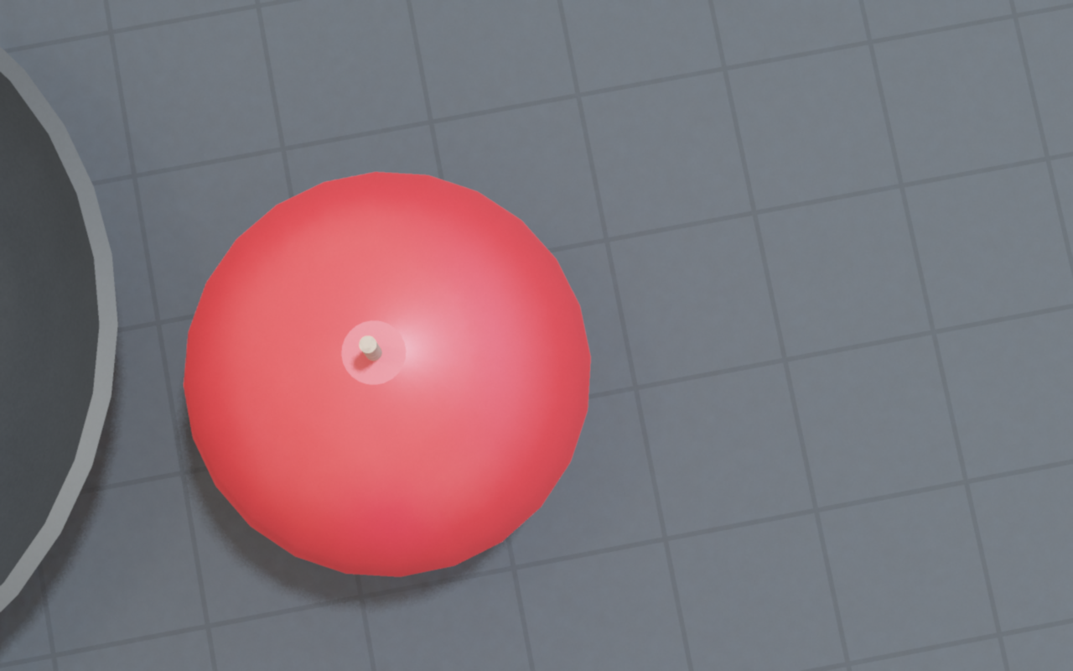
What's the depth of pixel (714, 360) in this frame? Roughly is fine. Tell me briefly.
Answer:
Looks like 32 centimeters.
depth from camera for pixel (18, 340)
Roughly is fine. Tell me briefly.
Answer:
I'd estimate 31 centimeters.
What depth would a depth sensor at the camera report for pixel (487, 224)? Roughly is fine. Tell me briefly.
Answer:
27 centimeters or so.
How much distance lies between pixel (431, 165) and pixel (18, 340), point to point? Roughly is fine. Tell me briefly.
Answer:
~8 centimeters
